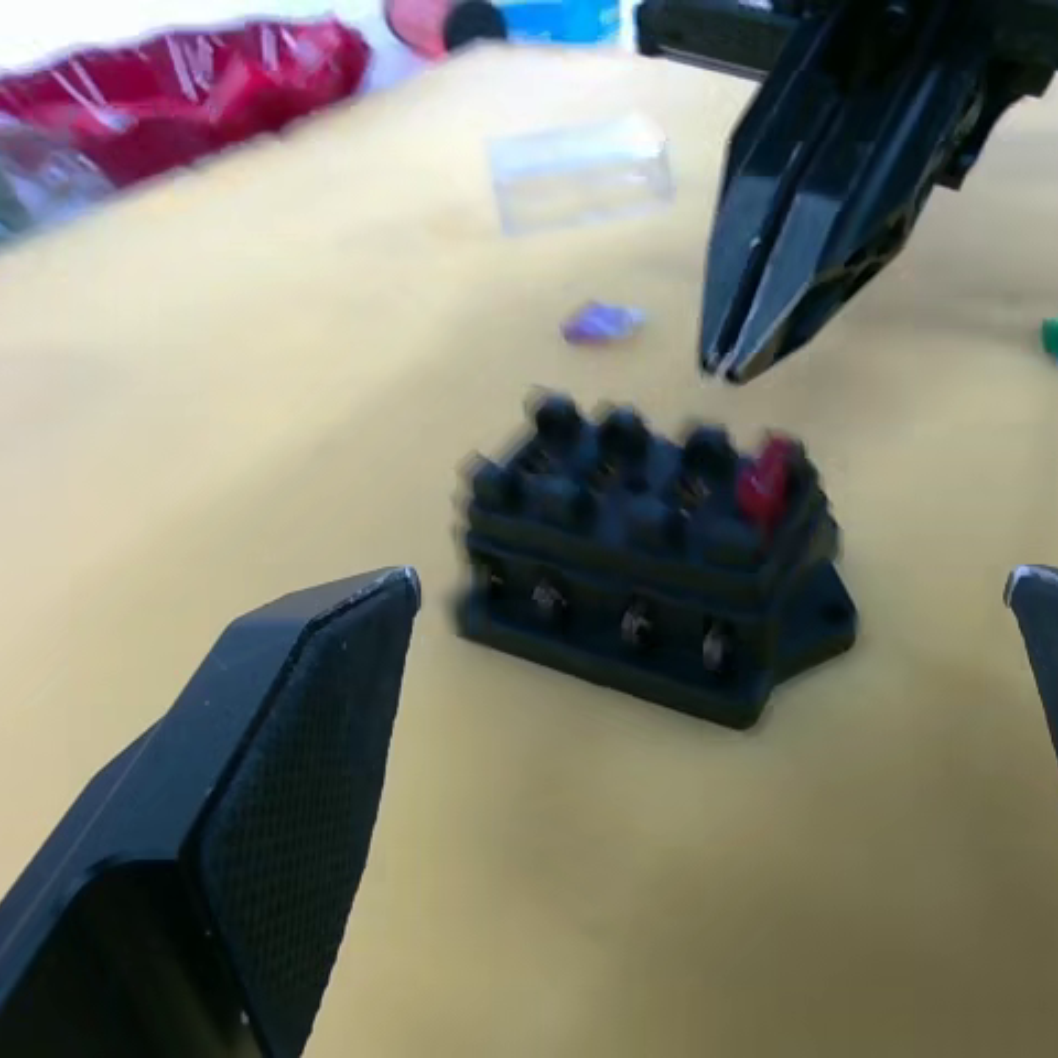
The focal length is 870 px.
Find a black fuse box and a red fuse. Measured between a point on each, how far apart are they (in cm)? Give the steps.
Black fuse box: at (655, 567), depth ≈ 15.0 cm
Red fuse: at (761, 483), depth ≈ 14.6 cm
Gap in the image plane ≈ 2.3 cm
Depth gap = 15.0 − 14.6 = 0.4 cm
Total distance = √(gap in the image plane² + depth gap²) = √(2.3² + 0.4²) = 2.3 cm
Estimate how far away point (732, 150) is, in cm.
15.6
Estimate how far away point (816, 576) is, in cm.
16.2
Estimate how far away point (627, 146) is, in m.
0.34
